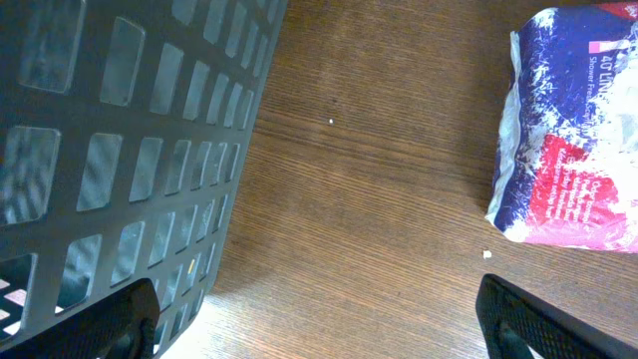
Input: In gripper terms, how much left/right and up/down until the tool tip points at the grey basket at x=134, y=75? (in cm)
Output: left: 6, up: 6
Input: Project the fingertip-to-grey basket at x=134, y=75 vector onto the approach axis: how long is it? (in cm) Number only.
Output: 5
